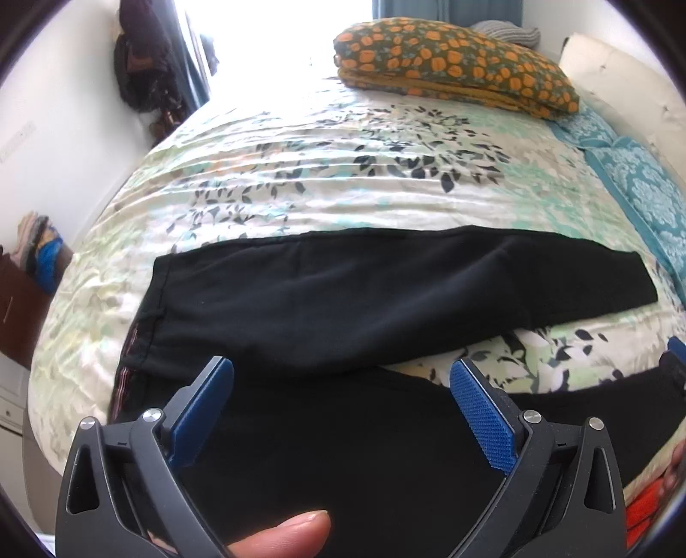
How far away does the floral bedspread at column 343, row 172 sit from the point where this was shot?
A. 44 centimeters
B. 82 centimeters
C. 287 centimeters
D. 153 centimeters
A. 44 centimeters
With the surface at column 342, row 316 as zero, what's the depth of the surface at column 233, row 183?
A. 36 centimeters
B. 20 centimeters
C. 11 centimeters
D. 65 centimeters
B. 20 centimeters
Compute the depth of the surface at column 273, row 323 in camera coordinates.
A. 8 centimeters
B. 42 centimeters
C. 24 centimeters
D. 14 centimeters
C. 24 centimeters
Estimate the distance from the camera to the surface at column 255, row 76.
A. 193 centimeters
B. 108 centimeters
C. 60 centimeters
B. 108 centimeters
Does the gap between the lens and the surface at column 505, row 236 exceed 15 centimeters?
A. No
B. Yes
B. Yes
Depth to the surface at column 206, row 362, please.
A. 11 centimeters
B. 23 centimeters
B. 23 centimeters
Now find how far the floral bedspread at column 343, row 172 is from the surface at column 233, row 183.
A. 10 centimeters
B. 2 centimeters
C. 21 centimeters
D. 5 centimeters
C. 21 centimeters
